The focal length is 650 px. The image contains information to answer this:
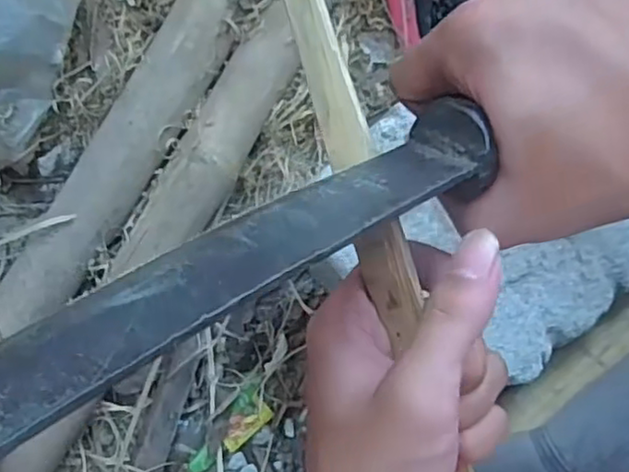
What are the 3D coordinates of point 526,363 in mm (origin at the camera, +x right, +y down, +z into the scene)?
(135, 85, 438)

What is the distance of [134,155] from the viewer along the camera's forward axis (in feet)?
1.511

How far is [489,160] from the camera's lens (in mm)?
230

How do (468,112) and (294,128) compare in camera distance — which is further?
(294,128)

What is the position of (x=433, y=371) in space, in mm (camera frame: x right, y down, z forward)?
(35, 42, 201)

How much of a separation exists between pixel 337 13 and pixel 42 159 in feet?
0.833

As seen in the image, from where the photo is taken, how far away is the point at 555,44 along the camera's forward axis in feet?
0.730

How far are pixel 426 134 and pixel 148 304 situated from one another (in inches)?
4.80

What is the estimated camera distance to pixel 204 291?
6.93 inches

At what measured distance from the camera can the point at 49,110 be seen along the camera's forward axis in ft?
1.701

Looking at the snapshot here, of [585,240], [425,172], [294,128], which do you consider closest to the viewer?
[425,172]

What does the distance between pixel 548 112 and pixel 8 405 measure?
181 mm

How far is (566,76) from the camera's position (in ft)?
0.727

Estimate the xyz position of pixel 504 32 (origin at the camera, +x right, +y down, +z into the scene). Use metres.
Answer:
(0.057, -0.061, 0.222)

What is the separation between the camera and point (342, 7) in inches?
20.29

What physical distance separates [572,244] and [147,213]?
11.45 inches

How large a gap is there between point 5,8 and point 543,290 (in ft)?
1.413

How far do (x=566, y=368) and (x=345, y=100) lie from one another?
31.6cm

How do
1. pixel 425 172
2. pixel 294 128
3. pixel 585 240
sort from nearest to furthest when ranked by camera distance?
pixel 425 172 → pixel 585 240 → pixel 294 128

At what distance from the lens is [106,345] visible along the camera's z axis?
15.7cm

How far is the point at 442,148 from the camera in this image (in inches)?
9.33

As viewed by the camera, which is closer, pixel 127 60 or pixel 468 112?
pixel 468 112
